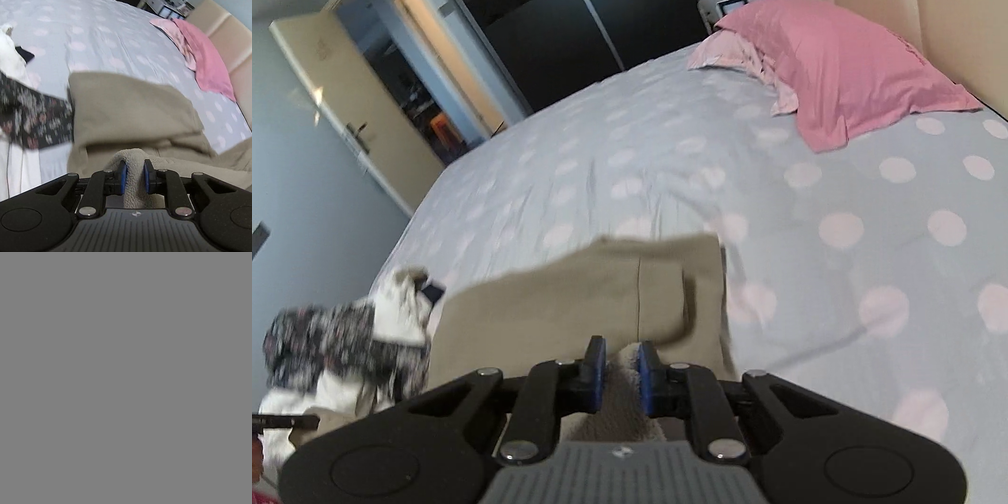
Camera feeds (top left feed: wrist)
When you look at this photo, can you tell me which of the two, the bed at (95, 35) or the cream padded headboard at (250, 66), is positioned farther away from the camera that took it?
cream padded headboard
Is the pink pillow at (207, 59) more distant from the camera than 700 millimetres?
Yes.
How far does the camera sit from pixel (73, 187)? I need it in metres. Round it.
0.08
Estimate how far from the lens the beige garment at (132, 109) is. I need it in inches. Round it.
17
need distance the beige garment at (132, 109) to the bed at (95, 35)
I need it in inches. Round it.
20
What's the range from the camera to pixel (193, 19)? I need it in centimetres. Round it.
142
